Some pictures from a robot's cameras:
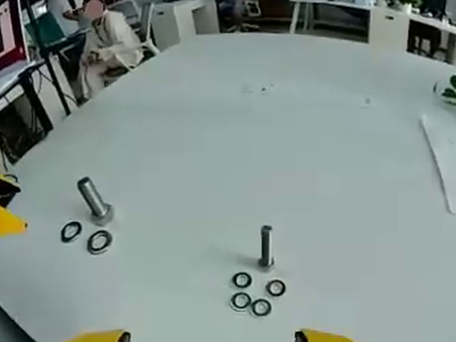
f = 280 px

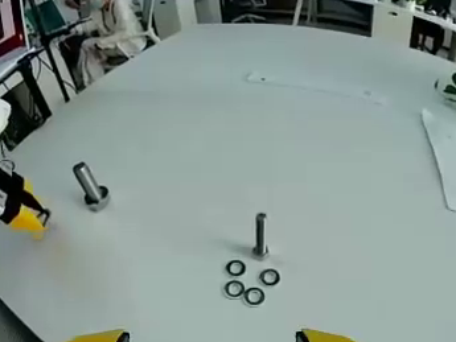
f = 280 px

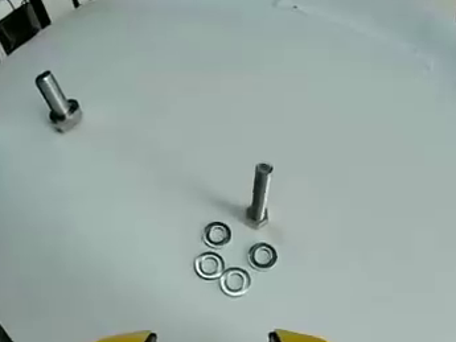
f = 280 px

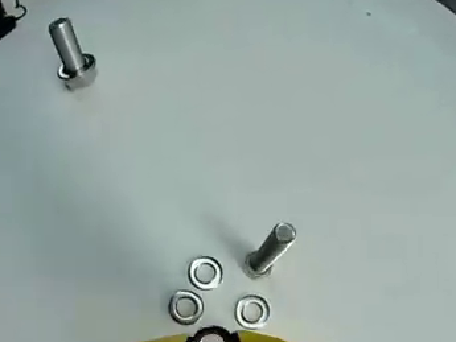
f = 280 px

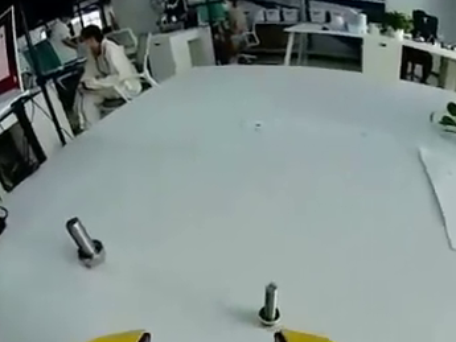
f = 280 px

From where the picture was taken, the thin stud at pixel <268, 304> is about 214mm away.
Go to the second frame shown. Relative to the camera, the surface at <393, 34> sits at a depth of 2211mm.
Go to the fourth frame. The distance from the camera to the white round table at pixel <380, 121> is 223mm.
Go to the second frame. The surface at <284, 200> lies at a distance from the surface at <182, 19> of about 3822mm.
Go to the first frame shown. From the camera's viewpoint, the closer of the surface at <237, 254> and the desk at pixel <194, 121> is the surface at <237, 254>.
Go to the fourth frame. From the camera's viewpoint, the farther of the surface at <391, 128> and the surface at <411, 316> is the surface at <391, 128>.
